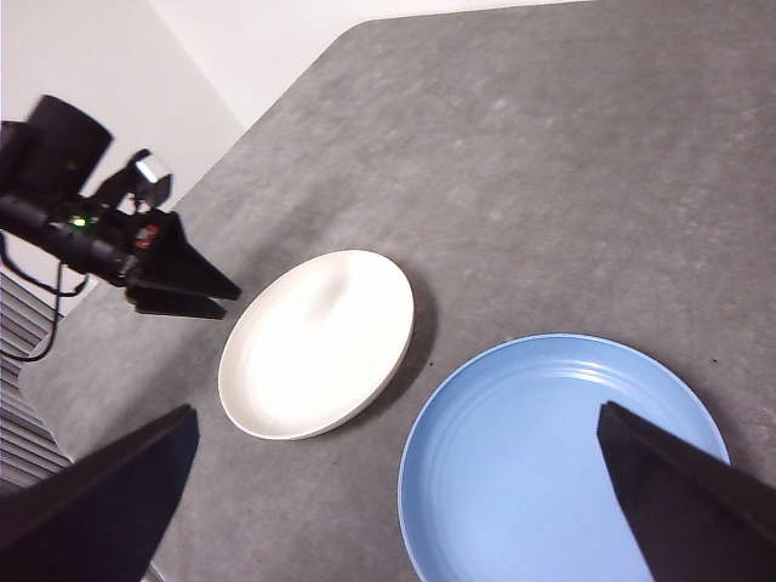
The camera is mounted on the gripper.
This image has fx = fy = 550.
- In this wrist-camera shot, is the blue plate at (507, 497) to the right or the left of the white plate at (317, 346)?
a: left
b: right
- b
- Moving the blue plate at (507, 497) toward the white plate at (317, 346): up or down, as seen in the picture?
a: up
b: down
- a
